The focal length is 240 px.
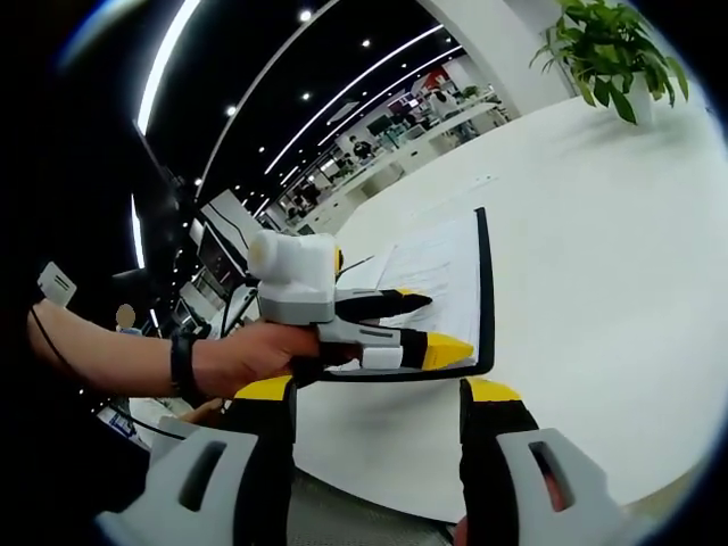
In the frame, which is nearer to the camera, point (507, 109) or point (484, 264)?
point (484, 264)

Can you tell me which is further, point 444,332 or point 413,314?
point 413,314

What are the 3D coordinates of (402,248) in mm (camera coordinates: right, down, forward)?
(59, -61, 480)

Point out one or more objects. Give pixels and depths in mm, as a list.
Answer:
- folder (485, 284): 264 mm

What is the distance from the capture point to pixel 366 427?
0.221 meters

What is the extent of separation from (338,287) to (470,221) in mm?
328

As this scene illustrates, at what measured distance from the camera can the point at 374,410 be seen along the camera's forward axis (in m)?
0.234

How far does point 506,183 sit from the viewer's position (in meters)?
0.406

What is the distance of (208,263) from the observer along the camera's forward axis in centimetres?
75.9

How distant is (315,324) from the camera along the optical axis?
19.0 cm

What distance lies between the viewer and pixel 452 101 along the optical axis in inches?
130.19

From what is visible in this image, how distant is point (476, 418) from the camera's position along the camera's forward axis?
6.6cm

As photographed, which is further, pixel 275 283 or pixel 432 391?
pixel 432 391

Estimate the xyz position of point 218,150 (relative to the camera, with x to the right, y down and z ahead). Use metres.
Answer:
(-2.455, -2.051, 2.862)

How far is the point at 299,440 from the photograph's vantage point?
258 millimetres

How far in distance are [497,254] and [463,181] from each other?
0.362 m

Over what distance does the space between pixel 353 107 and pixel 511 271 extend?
21.201ft

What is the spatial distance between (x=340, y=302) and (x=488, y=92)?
5766 millimetres
